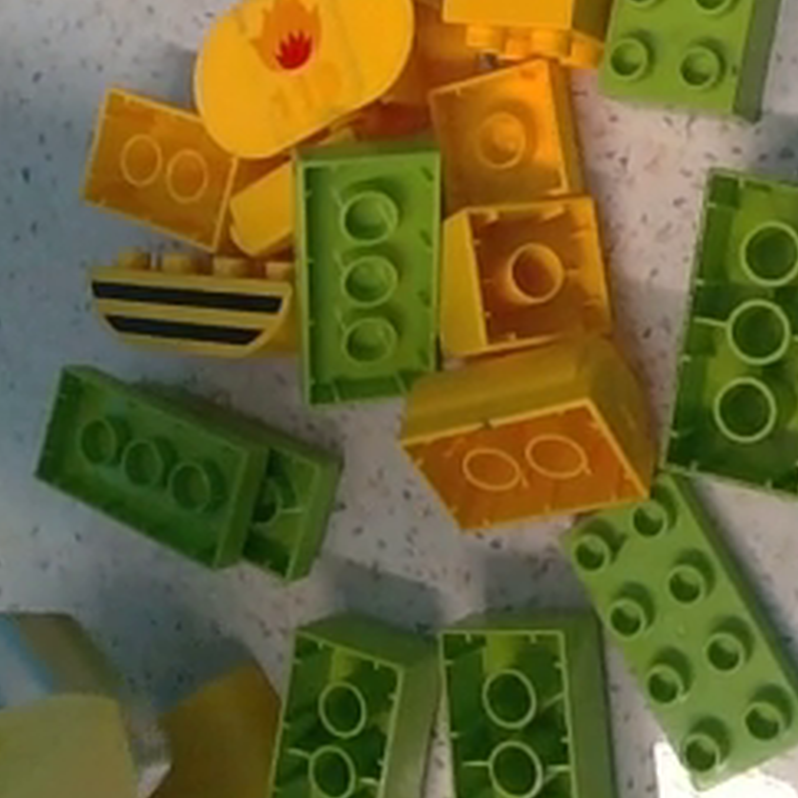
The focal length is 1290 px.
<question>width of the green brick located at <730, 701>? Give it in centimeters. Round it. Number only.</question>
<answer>3</answer>
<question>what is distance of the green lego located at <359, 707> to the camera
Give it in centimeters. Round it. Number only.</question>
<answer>31</answer>
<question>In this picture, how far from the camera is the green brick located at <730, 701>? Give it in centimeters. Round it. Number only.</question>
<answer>28</answer>
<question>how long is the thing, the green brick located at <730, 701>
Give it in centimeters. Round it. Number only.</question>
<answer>6</answer>
